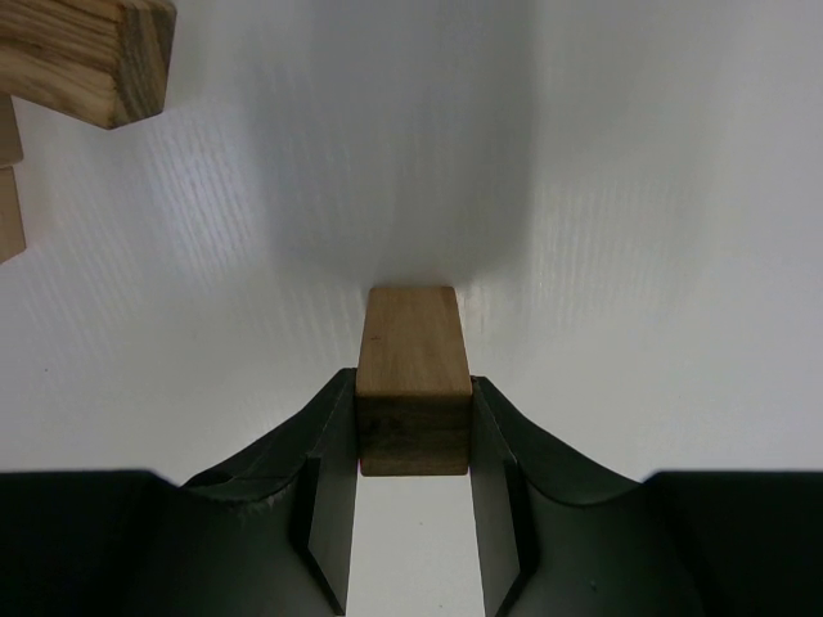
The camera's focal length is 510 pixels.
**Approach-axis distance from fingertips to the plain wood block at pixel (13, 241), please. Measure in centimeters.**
4.4 cm

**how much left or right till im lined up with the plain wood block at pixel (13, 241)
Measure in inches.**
Left: 5.1 in

